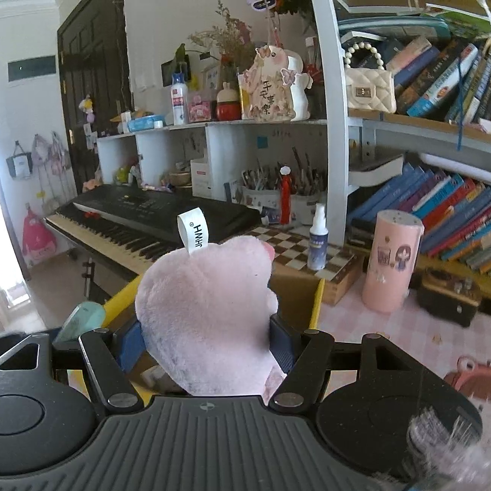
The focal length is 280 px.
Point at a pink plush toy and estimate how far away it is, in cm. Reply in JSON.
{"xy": [206, 314], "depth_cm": 11.0}
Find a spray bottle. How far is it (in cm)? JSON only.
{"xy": [318, 241], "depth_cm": 45.4}
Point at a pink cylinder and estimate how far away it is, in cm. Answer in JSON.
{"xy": [391, 260], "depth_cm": 37.2}
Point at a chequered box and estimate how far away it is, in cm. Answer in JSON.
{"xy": [295, 249], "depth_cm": 55.9}
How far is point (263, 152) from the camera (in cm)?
93.5
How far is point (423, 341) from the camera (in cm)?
33.2
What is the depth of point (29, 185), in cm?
204.2
